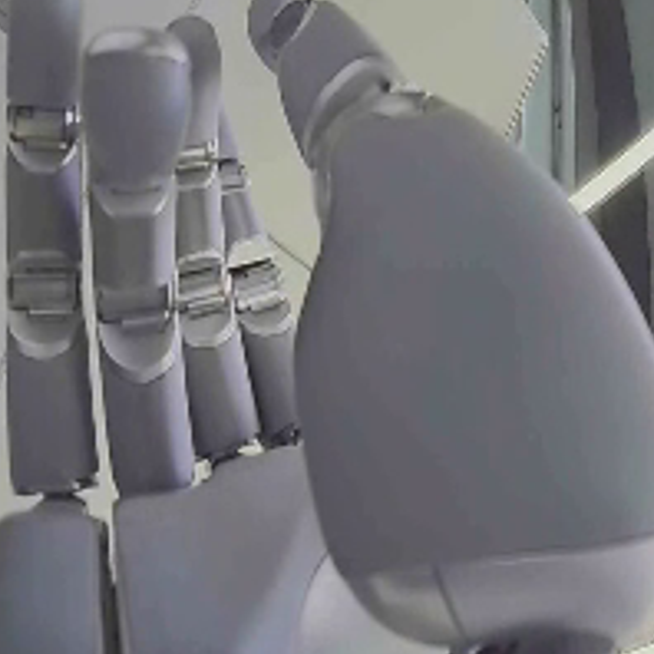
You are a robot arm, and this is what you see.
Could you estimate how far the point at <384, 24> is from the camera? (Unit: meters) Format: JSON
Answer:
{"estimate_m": 1.054}
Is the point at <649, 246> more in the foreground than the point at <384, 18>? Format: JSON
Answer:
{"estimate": false}
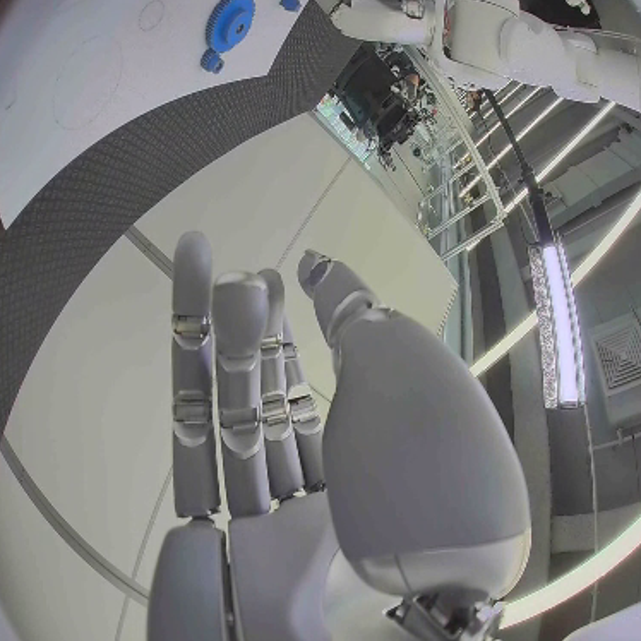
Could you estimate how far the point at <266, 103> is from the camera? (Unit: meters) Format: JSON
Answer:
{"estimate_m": 0.373}
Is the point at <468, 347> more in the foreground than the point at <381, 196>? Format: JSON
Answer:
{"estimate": false}
